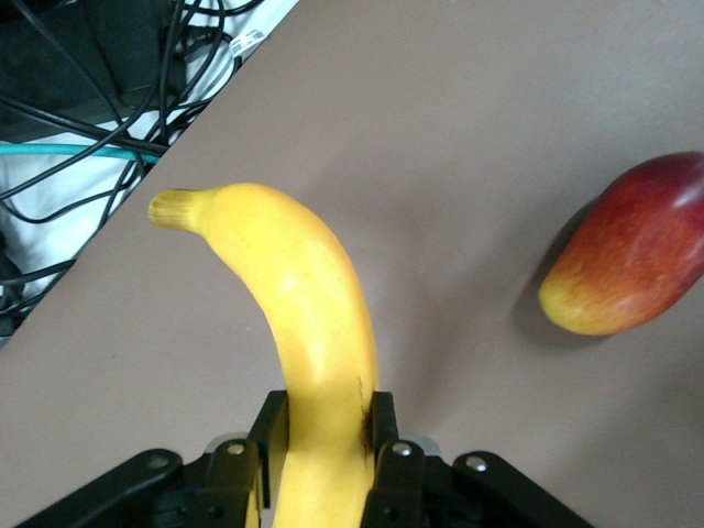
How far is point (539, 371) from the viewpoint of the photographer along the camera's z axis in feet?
0.913

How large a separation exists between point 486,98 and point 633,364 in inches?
7.78

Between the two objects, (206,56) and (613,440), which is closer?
(613,440)

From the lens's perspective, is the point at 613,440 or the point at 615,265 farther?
the point at 613,440

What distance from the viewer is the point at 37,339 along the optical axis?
0.363 m

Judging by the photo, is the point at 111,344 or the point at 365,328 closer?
the point at 365,328

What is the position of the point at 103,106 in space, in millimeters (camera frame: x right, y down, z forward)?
(-209, -135, 352)

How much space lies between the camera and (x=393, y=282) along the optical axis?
298 mm

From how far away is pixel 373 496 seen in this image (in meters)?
0.090

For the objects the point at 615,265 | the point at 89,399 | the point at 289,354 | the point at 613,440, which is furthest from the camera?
the point at 89,399

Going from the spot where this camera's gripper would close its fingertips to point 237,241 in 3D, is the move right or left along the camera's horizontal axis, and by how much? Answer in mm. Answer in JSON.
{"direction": "left", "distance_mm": 33}

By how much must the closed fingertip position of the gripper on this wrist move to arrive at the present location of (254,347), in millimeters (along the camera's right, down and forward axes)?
(-66, -3, 156)

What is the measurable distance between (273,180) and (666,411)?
304mm

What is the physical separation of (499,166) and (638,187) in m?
0.085

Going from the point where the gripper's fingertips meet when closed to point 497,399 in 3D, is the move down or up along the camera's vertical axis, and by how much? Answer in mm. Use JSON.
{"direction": "down", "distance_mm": 25}

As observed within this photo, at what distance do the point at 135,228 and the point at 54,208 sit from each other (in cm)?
8.9

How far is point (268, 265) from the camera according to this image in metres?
0.152

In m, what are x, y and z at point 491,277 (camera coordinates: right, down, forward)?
(0.091, 0.006, 0.285)

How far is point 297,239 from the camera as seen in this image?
15.2 cm

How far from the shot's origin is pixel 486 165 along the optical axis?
0.943 ft

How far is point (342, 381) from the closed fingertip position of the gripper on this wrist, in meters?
0.027

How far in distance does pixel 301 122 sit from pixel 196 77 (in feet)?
0.337

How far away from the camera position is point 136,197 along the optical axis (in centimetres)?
34.5

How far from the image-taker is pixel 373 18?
305 mm

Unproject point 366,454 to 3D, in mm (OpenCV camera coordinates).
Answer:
(4, 68, 155)

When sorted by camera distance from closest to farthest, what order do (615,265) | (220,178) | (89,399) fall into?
(615,265)
(220,178)
(89,399)

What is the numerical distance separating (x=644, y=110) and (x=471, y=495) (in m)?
0.275
